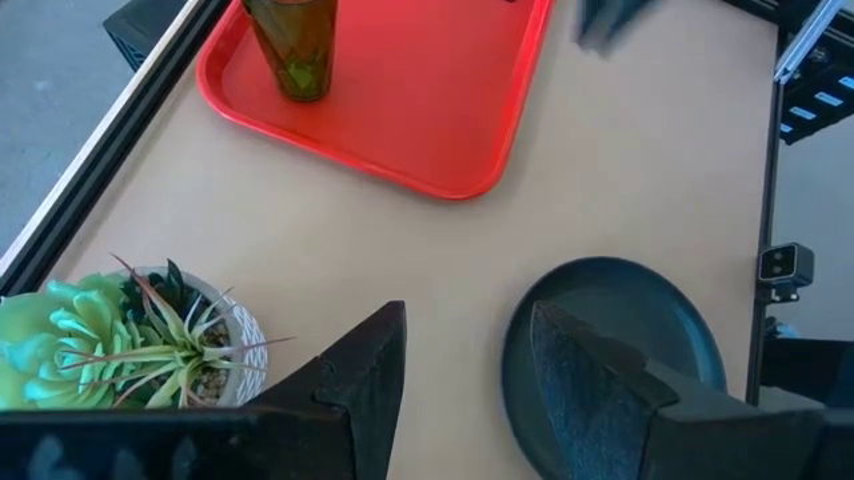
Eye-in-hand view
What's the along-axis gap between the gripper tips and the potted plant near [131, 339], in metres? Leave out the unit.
0.127
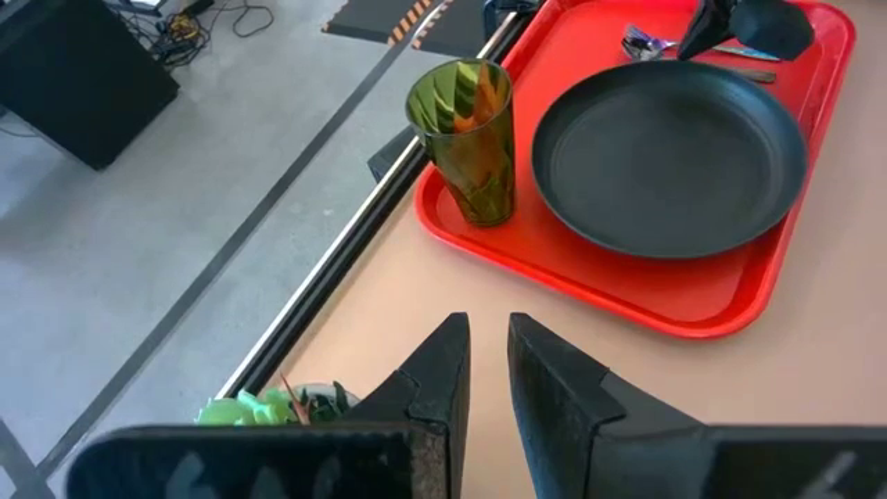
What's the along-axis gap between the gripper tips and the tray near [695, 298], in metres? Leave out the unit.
0.268
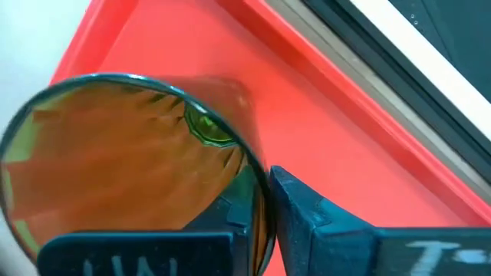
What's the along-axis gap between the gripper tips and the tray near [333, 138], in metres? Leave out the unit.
0.119
